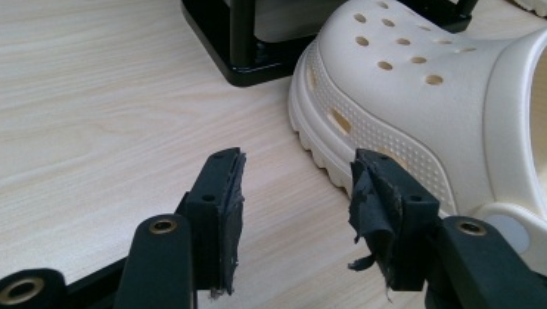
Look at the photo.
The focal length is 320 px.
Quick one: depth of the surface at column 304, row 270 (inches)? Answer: 6.2 inches
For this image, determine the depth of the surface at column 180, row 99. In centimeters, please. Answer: 22.6 centimeters
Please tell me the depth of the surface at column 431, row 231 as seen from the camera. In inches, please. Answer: 3.0 inches
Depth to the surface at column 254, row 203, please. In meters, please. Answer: 0.178 meters
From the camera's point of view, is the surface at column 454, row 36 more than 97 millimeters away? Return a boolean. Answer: true
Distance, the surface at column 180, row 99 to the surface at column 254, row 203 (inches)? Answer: 3.9 inches
